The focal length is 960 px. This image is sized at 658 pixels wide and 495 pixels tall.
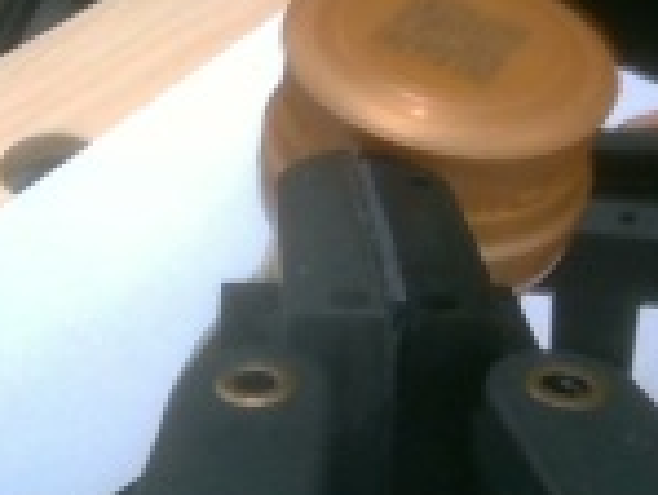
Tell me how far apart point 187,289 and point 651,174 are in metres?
0.23

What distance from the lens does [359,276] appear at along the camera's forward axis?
8.7 cm

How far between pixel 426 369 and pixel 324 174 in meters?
0.04

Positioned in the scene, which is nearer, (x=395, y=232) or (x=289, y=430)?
(x=289, y=430)

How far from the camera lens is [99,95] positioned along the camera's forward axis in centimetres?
49.8

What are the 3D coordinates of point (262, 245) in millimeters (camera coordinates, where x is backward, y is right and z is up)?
(-412, -29, 1)

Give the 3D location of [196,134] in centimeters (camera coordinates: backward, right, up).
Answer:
(-45.7, -6.5, 5.5)

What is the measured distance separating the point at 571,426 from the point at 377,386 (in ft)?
0.06

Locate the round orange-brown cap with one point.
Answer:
[448,77]

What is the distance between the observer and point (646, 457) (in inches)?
2.64

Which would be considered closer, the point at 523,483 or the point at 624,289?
the point at 523,483

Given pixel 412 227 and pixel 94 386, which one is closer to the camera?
pixel 412 227

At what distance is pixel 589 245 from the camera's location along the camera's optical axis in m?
0.20

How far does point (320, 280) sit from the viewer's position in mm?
86

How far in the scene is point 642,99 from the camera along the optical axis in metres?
0.53

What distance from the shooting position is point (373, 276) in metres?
0.09

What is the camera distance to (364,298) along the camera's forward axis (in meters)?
0.08
